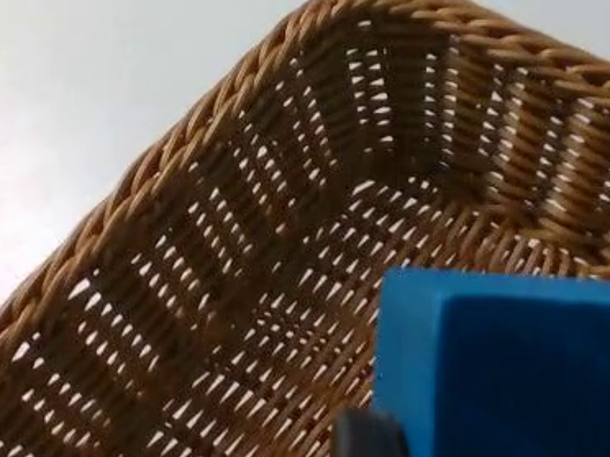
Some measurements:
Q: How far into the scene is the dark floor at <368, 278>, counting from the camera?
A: This image doesn't seem to have a dark floor in it.
Q: Determine whether the blue cube at <569, 423> is positioned at a distance of less than 9 inches from the camera. Write 1 for yes and 0 for no.
A: 1
Q: Depth reading at pixel <500, 105>?
A: From where the picture was taken, pixel <500, 105> is about 15.7 inches away.
